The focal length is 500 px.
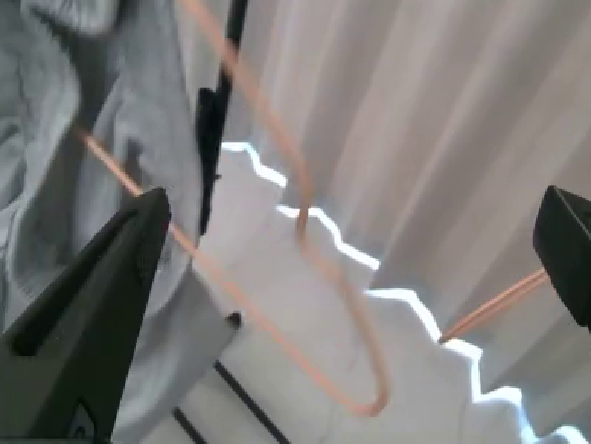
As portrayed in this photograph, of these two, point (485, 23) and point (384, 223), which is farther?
point (384, 223)

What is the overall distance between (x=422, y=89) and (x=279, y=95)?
1.686ft

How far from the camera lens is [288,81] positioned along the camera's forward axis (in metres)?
1.47

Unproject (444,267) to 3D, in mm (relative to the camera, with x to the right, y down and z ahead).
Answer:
(415, 127, 1349)

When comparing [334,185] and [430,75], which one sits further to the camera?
[334,185]

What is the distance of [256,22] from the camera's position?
58.06 inches

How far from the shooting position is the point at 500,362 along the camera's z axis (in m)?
1.26

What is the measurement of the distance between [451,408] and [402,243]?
0.45 meters

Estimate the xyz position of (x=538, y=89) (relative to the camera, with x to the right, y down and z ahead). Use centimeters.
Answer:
(50.4, -27.5, 98.4)

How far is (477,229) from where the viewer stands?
1222 millimetres

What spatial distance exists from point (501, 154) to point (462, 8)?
1.096 ft

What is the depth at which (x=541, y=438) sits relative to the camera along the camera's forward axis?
1.25 metres

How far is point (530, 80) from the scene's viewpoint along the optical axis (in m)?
0.98

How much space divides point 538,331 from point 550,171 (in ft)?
1.31

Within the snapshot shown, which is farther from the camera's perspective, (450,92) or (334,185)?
(334,185)

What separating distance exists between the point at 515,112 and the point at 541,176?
0.495 ft

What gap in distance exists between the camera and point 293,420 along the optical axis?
3.820 feet

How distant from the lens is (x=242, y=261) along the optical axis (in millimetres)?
1464

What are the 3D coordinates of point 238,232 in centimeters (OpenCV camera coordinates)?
(-17.5, 3.3, 154.0)

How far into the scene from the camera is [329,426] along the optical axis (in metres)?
1.17

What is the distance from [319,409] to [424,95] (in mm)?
805
